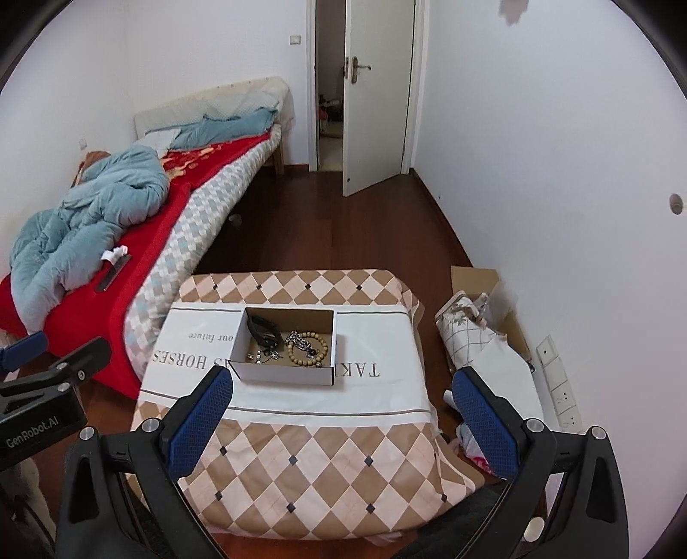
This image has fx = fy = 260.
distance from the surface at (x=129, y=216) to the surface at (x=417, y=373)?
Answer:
~1.035 m
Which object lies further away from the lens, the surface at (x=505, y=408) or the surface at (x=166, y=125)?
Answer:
The surface at (x=166, y=125)
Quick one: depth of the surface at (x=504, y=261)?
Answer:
~0.970 m
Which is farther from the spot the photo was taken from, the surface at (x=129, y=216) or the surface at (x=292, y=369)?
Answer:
The surface at (x=129, y=216)
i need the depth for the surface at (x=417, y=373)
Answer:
~0.479 m
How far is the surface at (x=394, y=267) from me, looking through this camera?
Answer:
~1.382 m
